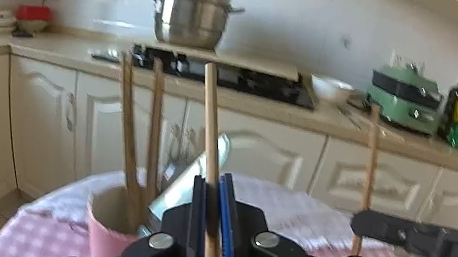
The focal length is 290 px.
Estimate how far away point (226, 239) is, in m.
0.083
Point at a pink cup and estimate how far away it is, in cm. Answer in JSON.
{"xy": [112, 207], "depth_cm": 25.0}
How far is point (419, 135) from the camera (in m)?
0.797
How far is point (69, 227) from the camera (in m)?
0.316
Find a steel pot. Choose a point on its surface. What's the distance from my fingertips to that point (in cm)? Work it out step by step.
Where the fingertips would meet: at (209, 187), depth ≈ 13.1 cm
Steel pot: at (192, 10), depth ≈ 97.1 cm
Forward = object depth - fingertip depth = 97.1 - 13.1 = 84.0 cm
Right of the fingertips ≈ -6.2 cm
Down from the fingertips ≈ -39.0 cm
Total distance = √(forward² + right² + down²) = √(84.0² + (-6.2)² + (-39.0)²) = 92.8 cm
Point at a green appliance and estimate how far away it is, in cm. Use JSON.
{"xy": [409, 99], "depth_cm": 77.1}
